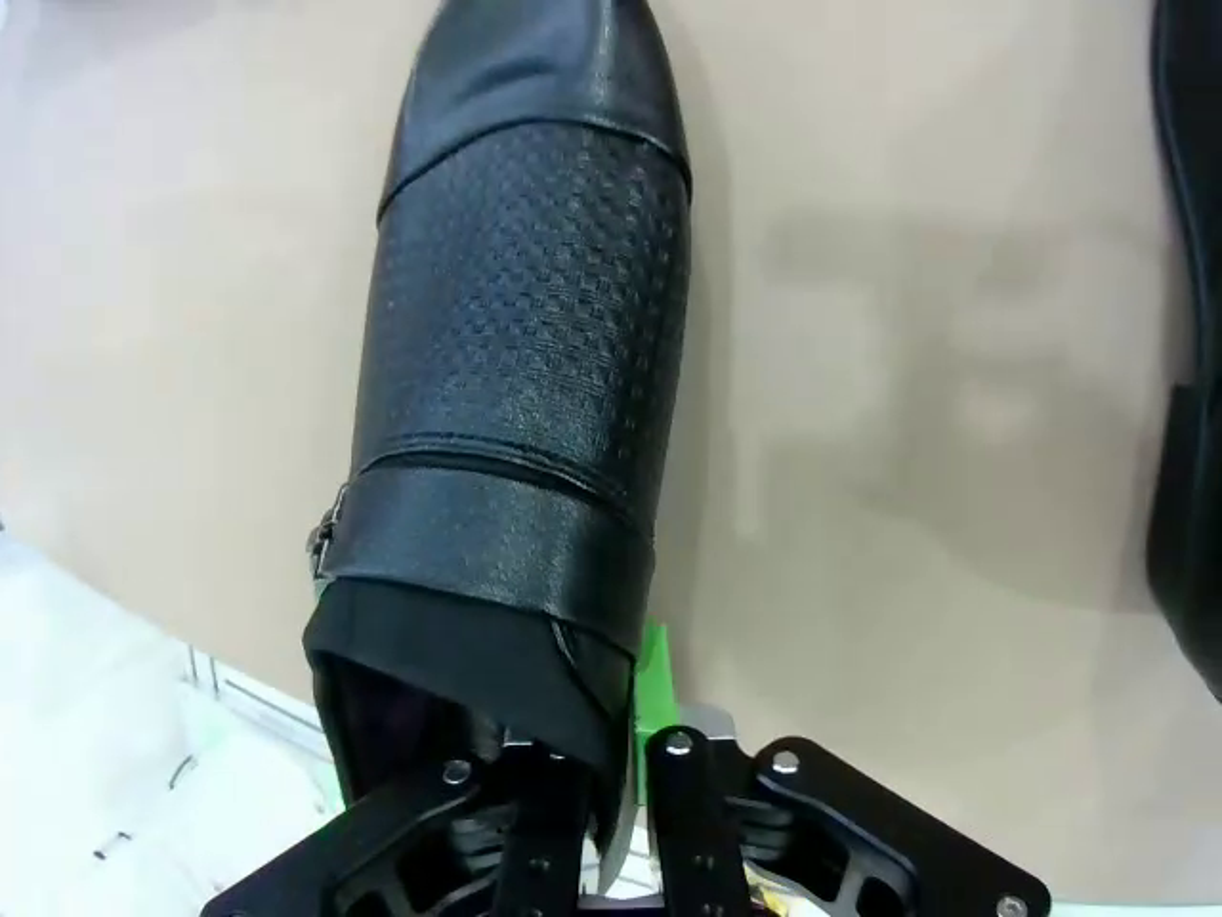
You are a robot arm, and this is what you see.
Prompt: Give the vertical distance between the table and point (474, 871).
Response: about 0.131 m

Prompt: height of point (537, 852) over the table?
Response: about 0.137 m

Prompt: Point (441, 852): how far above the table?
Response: about 0.136 m

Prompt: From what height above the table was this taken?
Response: about 0.196 m

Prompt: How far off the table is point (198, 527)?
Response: about 0.000 m

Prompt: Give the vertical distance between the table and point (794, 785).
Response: about 0.115 m

